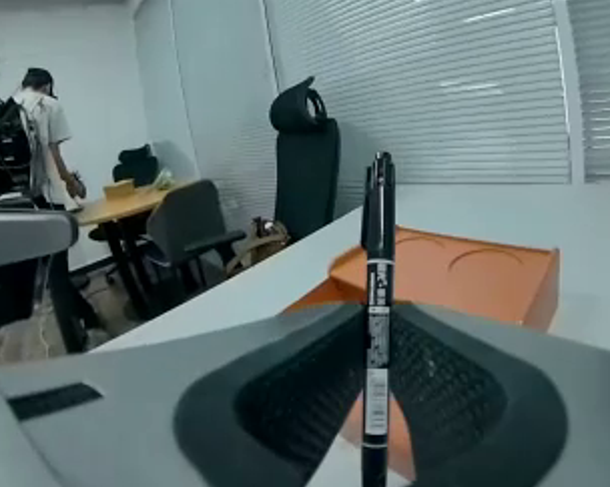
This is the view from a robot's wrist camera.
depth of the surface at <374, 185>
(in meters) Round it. about 0.13 m
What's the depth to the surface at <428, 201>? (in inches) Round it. about 30 in
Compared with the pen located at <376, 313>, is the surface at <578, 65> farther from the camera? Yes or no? yes
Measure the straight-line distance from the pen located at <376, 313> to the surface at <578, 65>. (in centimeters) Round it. about 79 cm
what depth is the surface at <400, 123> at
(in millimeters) about 862 mm
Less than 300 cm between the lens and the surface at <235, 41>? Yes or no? yes
